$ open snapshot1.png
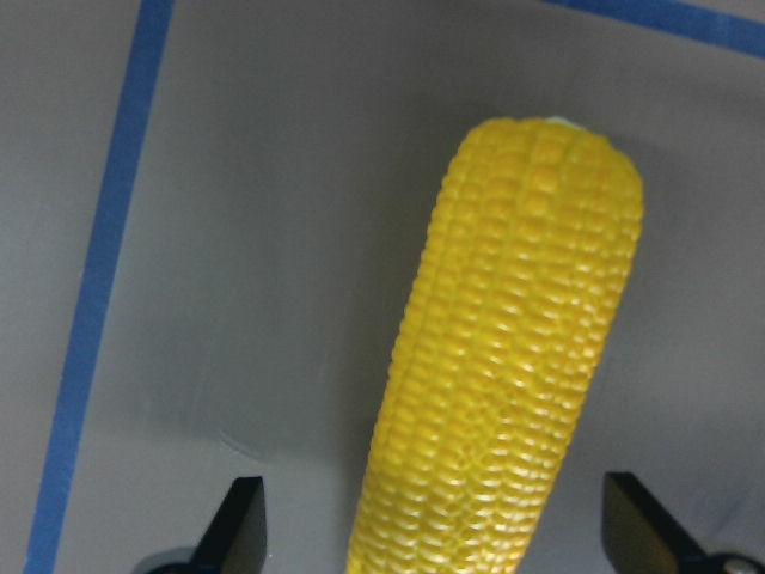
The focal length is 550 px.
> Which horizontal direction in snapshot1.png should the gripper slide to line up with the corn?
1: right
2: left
1: right
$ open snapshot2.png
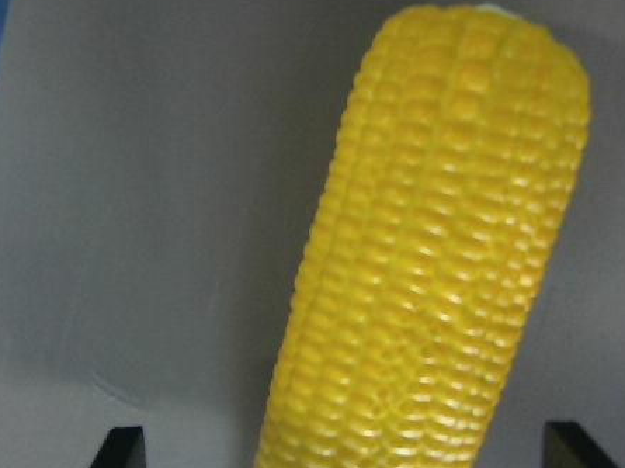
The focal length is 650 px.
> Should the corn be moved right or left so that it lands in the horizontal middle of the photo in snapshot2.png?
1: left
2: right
1: left
